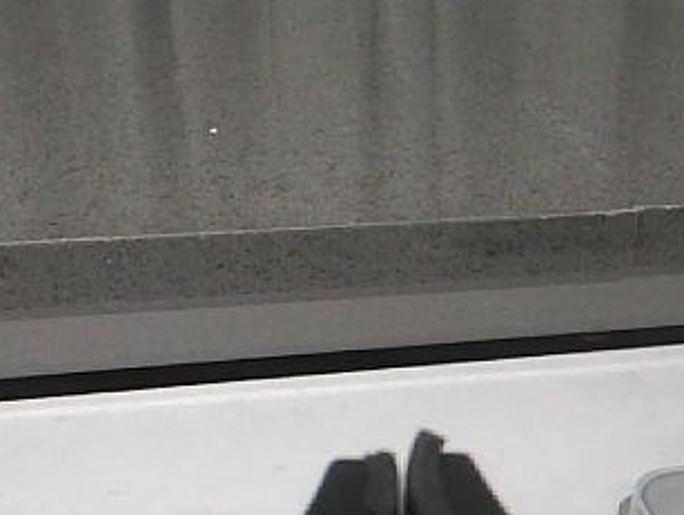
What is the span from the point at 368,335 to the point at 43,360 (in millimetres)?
179

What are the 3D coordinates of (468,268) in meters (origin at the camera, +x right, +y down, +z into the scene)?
(0.071, 0.006, 0.610)

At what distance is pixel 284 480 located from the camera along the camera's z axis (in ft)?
1.79

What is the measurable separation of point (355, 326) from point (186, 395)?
10.2cm

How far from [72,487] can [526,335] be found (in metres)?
0.27

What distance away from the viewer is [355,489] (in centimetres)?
10.9

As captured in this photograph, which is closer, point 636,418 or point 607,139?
point 636,418

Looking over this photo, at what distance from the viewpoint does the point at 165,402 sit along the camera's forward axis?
1.985ft

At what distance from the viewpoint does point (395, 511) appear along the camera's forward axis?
0.11 m

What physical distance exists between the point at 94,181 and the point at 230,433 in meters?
0.17

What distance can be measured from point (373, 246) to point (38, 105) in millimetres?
289

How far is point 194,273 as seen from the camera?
588 millimetres

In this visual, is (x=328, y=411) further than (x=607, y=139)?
No

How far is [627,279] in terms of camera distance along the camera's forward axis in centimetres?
64.4

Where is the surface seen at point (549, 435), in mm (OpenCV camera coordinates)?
(111, 95, 578)

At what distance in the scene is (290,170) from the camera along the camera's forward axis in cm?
65.6

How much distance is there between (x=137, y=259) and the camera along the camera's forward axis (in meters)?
0.58

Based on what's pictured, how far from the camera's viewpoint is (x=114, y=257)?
22.72 inches

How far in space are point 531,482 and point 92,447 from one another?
0.23m

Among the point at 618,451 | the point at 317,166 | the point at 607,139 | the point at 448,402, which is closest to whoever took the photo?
the point at 618,451

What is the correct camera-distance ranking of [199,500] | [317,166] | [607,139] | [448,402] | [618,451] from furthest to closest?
[607,139] > [317,166] > [448,402] > [618,451] > [199,500]

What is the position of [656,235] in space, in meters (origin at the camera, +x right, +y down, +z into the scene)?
(0.181, -0.013, 0.621)

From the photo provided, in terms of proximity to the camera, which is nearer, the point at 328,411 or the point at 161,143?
the point at 328,411
